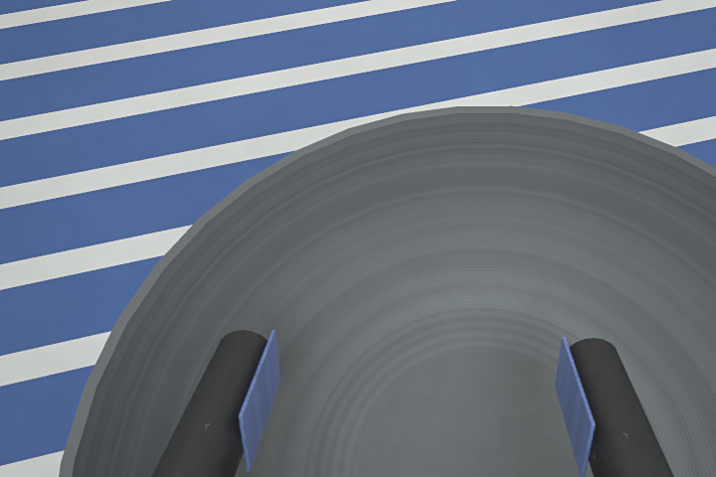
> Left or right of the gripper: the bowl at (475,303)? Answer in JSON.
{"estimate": "right"}
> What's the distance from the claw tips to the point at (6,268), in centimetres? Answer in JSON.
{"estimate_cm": 18.1}
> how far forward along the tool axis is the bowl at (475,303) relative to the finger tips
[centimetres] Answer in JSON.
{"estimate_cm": 6.0}
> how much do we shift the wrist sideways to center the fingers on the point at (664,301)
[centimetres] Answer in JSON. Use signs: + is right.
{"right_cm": 7.9}
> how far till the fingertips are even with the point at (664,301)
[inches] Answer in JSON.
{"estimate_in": 1.8}
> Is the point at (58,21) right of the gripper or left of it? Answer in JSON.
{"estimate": "left"}
